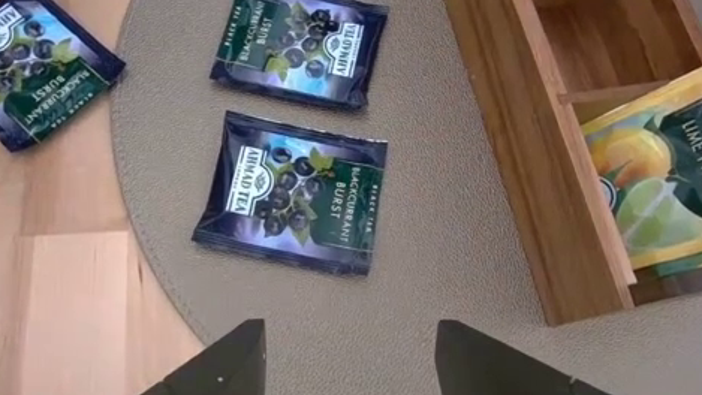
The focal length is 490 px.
1. Relative to the TCP, is the dark Blackcurrant Burst tea packet at (291, 214) off to the right?
No
2. For a straight-on approach to the wooden tray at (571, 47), what lateral and vertical repositioning does the gripper need first, in meters? Use a full sentence.
The alignment correction needed for the wooden tray in the gripper's own frame is 0.120 m right and 0.069 m up.
3. Is the yellow-green tea packet at (696, 186) on the gripper's right or left side? Use a full sentence.
Horizontally, the yellow-green tea packet at (696, 186) is offset from the gripper to the right.
4. How far in front of the tool tip does the wooden tray sit along the gripper's pointing direction, ignoring sideways offset, in meters? Use a full sentence.
The fingertips would come level with the wooden tray after a forward move of 0.172 m.
5. Quick one: depth of the yellow-green tea packet at (696, 186), in meters? Use a full sentence.
The yellow-green tea packet at (696, 186) has a depth from the camera of 0.172 m.
